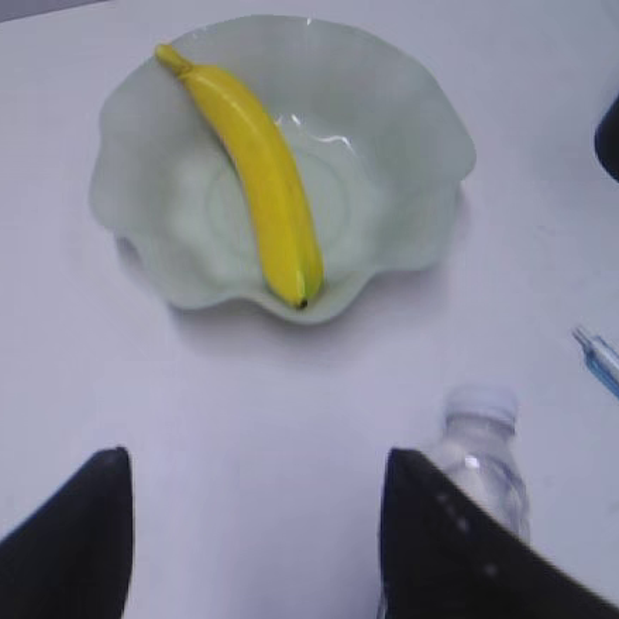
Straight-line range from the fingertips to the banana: 12.4 inches.
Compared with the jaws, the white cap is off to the right.
